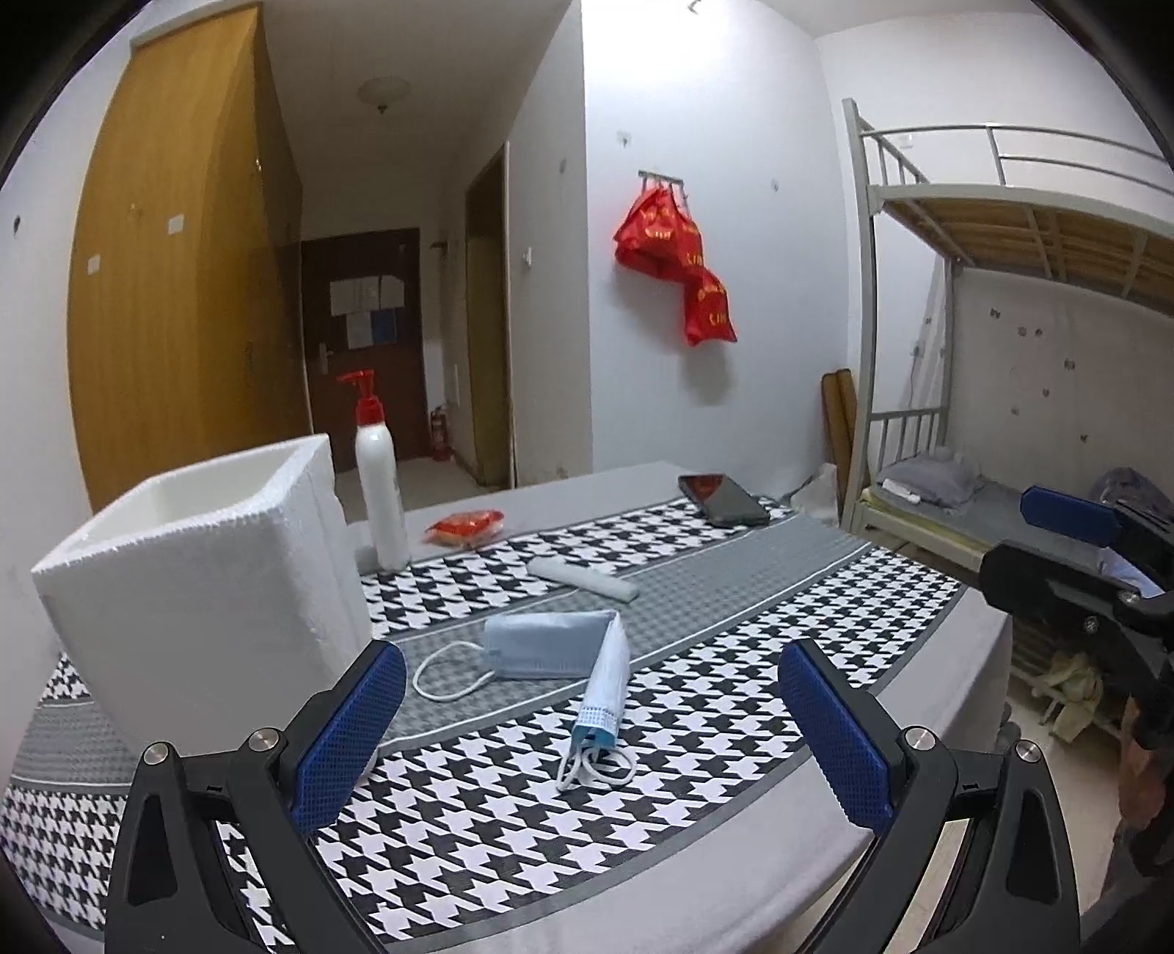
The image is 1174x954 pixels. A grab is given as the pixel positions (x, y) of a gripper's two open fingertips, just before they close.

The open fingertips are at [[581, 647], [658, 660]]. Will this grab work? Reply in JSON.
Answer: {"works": false, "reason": "finger_hits_object"}

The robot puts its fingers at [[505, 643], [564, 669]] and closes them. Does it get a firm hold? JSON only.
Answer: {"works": false, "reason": "slips"}

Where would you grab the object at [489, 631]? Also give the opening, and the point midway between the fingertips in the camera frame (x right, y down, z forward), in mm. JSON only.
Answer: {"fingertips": [[569, 699], [648, 687]], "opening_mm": 48, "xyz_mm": [11, 110, 256]}

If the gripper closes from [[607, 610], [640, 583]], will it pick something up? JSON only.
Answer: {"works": false, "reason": "off_balance"}

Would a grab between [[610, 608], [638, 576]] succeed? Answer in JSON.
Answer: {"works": false, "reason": "off_balance"}

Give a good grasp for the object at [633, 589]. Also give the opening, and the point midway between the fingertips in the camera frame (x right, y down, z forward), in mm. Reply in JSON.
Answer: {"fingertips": [[588, 604], [615, 572]], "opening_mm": 58, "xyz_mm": [11, 68, 396]}

